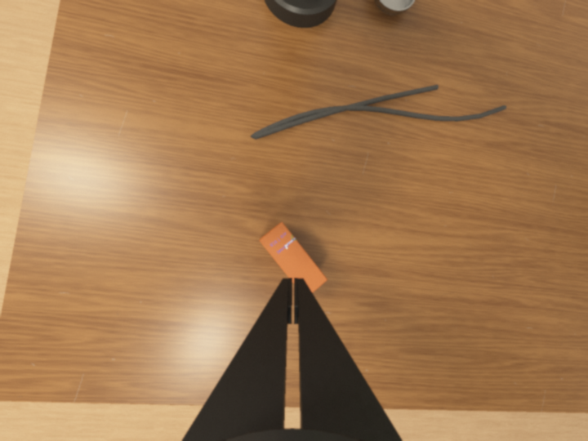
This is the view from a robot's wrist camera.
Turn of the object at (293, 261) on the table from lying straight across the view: 52 deg
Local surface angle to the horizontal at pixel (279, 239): 0 deg
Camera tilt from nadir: 8 deg
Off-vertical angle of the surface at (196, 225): 90 deg
